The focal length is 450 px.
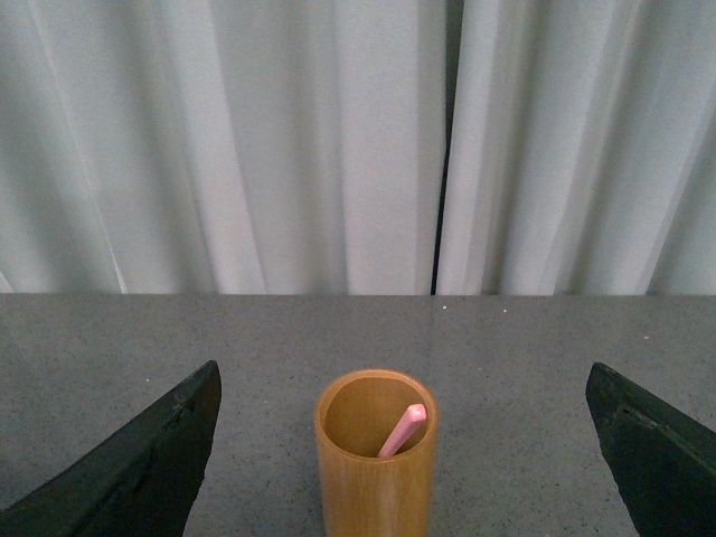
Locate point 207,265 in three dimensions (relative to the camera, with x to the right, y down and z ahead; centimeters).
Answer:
(-23.1, -1.3, 67.9)

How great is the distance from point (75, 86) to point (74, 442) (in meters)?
0.390

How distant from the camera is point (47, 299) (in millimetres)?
658

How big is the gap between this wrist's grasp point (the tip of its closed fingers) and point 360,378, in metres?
0.227

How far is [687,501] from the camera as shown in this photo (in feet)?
0.238

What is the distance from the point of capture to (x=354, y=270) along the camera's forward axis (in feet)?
2.102

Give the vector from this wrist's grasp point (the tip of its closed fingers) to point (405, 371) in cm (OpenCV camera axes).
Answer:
(4.6, 9.0, 41.2)

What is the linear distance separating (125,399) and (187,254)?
9.89 inches

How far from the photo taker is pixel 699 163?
569 mm

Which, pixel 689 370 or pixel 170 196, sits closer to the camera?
pixel 689 370

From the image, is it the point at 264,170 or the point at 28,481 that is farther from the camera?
the point at 264,170

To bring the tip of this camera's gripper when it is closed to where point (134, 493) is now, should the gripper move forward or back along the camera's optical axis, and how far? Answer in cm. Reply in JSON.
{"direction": "back", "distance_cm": 3.0}

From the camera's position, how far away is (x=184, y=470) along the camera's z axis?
84 mm

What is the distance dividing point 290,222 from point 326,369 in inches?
8.36

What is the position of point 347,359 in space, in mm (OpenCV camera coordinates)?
(-14, 101, 530)

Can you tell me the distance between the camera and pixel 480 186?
0.561 m

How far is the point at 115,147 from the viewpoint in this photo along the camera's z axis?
0.549m

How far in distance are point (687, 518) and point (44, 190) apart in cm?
75.3

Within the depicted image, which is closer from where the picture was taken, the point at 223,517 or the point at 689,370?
the point at 223,517

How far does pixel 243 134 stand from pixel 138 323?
0.291 metres

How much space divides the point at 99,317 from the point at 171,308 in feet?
0.319

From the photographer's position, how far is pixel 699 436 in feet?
0.243

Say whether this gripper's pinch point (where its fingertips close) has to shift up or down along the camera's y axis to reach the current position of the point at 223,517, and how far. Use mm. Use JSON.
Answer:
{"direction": "down", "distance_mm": 177}

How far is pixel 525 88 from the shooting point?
21.08 inches

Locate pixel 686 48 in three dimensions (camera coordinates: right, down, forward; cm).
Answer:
(36.6, -25.2, 49.4)

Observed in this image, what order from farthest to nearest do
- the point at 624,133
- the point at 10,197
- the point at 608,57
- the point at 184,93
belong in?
1. the point at 10,197
2. the point at 624,133
3. the point at 184,93
4. the point at 608,57

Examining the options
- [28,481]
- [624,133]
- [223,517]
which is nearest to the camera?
[223,517]
